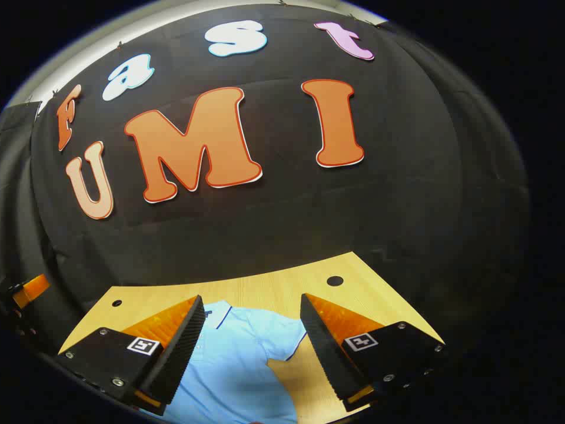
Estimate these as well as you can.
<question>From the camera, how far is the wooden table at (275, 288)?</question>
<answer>535 mm.</answer>
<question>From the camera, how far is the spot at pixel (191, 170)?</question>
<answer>446 mm.</answer>
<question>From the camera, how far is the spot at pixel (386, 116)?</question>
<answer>491 mm.</answer>
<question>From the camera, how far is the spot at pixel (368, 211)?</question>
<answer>606 mm.</answer>
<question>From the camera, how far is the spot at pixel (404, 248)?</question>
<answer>677 mm.</answer>
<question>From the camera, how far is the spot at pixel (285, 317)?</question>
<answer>405 mm.</answer>
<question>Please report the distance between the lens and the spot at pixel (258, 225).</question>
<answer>559 mm.</answer>
